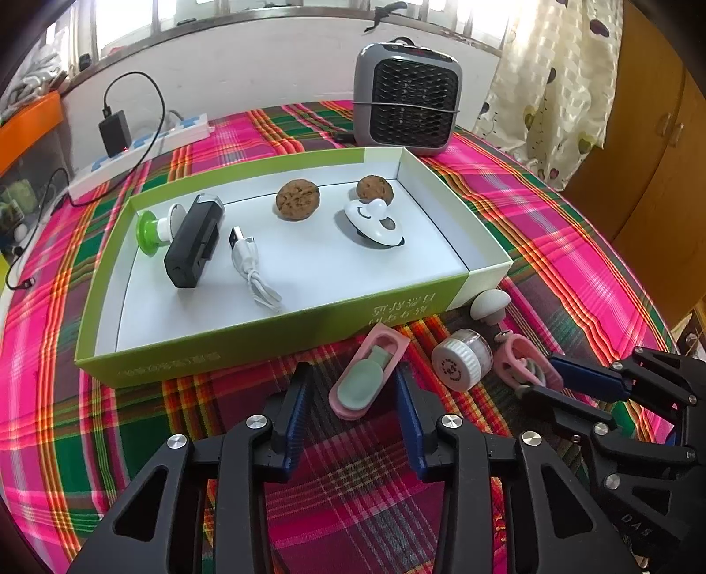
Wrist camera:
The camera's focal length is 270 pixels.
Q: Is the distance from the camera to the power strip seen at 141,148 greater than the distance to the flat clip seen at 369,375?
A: yes
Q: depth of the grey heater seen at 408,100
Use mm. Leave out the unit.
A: 216
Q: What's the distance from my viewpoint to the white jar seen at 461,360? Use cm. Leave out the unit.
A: 11.0
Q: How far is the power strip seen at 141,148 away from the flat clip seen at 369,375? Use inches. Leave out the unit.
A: 16.4
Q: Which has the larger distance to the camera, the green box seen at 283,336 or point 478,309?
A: point 478,309
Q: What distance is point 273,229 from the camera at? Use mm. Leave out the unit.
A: 182
